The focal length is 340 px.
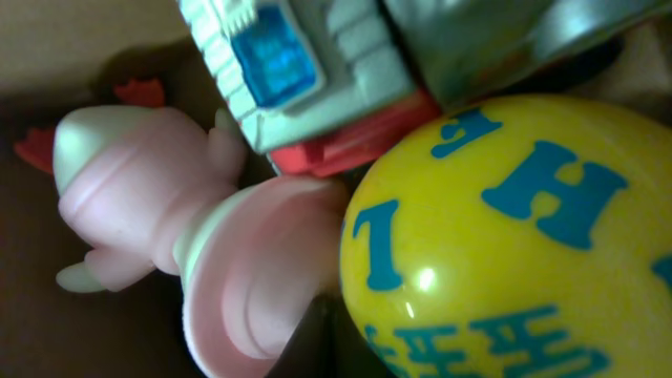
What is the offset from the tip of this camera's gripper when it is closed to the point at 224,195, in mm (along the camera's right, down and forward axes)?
(-35, -32, 16)

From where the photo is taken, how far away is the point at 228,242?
88mm

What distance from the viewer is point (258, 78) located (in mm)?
51

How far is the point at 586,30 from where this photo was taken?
0.04 meters

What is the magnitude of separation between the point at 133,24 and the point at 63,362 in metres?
0.10

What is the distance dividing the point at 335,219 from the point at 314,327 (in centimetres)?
3.2

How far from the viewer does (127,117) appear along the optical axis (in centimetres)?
10.4

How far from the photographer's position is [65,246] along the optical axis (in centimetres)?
11.7

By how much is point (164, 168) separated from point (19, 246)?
0.05m

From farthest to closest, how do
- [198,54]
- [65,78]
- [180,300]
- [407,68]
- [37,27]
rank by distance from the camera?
[180,300] → [198,54] → [65,78] → [37,27] → [407,68]

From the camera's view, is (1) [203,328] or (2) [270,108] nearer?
(2) [270,108]

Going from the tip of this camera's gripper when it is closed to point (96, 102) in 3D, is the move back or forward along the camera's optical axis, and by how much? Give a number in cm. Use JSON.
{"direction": "forward", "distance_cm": 3.2}

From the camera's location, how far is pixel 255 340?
9.0cm

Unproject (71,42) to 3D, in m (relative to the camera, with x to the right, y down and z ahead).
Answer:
(-0.070, -0.039, 0.090)

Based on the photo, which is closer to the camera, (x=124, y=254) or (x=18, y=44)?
(x=18, y=44)

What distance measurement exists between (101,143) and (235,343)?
69 mm

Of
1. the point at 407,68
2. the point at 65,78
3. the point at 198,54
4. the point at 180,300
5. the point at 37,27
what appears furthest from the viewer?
the point at 180,300

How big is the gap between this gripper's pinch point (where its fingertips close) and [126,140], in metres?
0.08

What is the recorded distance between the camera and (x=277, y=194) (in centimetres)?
9.1

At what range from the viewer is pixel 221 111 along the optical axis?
125 millimetres

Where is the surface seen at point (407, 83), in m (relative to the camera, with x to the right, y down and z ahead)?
(0.011, -0.015, 0.049)

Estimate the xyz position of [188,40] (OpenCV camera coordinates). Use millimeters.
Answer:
(-49, -50, 114)

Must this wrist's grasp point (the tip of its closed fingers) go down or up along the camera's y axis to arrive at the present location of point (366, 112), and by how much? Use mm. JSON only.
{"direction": "up", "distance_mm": 46}

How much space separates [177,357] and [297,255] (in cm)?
8.7

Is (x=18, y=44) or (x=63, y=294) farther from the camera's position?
(x=63, y=294)

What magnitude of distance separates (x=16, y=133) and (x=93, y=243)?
49 millimetres

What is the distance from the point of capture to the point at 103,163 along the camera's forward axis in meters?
0.10
